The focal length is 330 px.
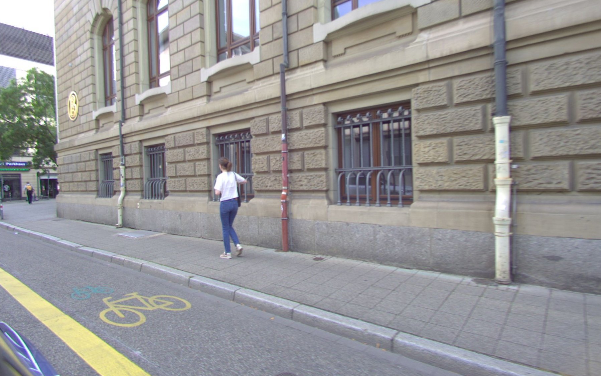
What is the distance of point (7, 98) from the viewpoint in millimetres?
30531

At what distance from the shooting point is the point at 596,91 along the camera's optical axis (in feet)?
12.3

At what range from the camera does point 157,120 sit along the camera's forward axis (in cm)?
930

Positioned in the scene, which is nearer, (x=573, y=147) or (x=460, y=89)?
(x=573, y=147)

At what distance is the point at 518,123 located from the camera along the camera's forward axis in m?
4.23

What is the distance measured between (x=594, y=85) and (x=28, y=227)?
16.4 meters

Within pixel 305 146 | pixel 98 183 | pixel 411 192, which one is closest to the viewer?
pixel 411 192

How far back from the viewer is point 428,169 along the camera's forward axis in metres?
4.89

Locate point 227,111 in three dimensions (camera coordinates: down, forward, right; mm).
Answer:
(-1686, 7491, -1676)

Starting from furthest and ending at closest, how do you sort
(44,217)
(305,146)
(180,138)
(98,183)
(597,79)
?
(44,217), (98,183), (180,138), (305,146), (597,79)

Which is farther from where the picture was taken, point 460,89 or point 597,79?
point 460,89

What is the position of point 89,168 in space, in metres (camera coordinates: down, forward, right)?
(-0.74, 12.68, -8.25)

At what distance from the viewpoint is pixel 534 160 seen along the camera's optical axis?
4156 mm

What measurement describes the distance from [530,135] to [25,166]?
54.4 meters

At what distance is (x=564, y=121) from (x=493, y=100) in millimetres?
789

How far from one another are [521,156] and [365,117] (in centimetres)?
237

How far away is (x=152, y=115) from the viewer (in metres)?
9.92

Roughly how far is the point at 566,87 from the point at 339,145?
3.25 meters

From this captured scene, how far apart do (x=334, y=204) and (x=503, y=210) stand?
2517 millimetres

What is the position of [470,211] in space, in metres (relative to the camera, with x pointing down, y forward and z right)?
(0.31, 4.52, 2.26)

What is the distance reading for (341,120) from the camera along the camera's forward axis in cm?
611

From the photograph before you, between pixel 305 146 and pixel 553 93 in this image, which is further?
pixel 305 146

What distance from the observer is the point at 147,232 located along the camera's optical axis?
31.3 feet
